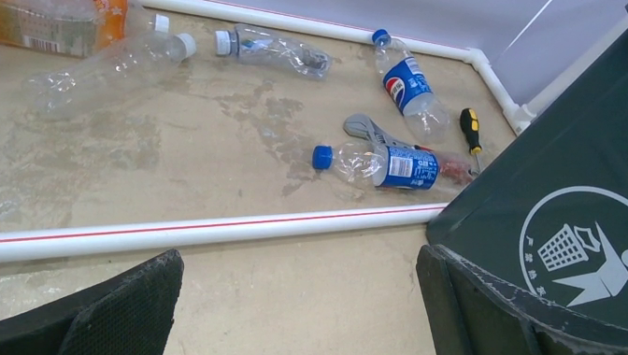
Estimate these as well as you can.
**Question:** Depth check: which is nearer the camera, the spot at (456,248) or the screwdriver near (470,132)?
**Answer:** spot at (456,248)

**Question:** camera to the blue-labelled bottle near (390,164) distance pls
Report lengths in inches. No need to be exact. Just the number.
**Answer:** 21

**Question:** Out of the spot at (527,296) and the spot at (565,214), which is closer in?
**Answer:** spot at (527,296)

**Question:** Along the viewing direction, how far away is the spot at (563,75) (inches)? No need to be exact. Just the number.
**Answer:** 28

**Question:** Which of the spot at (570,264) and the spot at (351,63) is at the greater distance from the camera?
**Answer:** spot at (351,63)

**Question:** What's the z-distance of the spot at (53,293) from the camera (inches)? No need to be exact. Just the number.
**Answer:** 14

